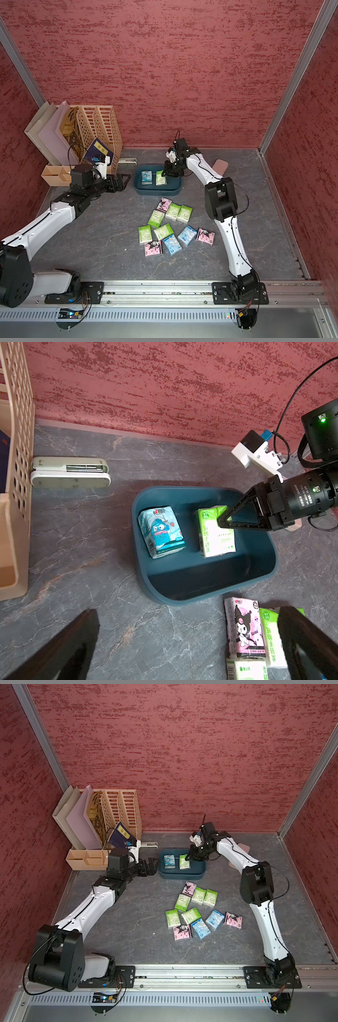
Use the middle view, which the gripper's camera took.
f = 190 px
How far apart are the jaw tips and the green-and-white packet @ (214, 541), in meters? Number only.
0.218
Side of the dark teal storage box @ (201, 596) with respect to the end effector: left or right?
right
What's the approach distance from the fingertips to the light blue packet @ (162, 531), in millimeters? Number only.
185
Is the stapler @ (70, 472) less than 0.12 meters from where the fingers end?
No.
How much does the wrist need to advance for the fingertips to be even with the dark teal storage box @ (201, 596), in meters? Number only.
0.102
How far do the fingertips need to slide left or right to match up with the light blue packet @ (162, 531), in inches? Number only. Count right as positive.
-1.6
